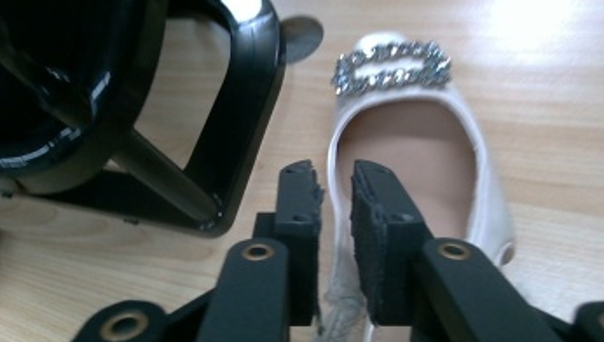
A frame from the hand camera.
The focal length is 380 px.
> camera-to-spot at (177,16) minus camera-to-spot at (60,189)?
~0.186 metres.
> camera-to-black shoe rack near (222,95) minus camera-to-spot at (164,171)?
~0.084 metres.
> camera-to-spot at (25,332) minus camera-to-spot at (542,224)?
~0.056 metres.
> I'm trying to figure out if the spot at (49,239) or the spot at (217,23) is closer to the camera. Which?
The spot at (49,239).
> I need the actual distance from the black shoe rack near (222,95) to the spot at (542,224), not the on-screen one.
~0.201 metres.
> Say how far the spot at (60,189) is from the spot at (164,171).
~0.042 metres.
